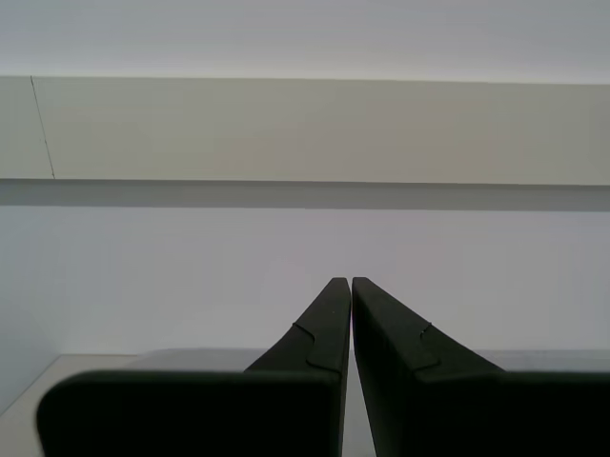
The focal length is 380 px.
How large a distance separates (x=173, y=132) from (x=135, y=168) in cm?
6.2

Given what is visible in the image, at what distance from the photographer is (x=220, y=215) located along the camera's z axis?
489 mm

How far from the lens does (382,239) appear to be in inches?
19.78

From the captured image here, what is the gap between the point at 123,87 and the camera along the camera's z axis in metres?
0.40

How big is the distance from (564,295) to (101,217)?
652 millimetres

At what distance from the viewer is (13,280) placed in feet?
1.70

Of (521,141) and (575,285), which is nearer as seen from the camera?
(521,141)

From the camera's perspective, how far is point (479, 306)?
540 mm

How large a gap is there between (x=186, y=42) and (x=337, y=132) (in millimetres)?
195

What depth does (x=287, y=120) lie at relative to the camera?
0.41 metres

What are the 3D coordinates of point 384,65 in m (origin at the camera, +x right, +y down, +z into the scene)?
(0.081, -0.189, 0.421)

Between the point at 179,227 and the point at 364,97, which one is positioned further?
the point at 179,227

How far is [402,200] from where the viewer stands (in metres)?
0.48

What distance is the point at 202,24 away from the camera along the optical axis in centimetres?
40.6

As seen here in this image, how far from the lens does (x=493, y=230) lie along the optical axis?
49.9 cm

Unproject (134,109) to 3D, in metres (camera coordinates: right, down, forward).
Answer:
(-0.193, -0.134, 0.403)

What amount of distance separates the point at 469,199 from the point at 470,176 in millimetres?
59

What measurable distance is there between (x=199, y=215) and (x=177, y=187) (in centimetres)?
4.5

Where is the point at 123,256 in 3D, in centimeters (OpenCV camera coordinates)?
(-25.8, 3.4, 50.7)

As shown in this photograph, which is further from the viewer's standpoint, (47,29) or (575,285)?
(575,285)

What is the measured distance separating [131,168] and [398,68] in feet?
1.07
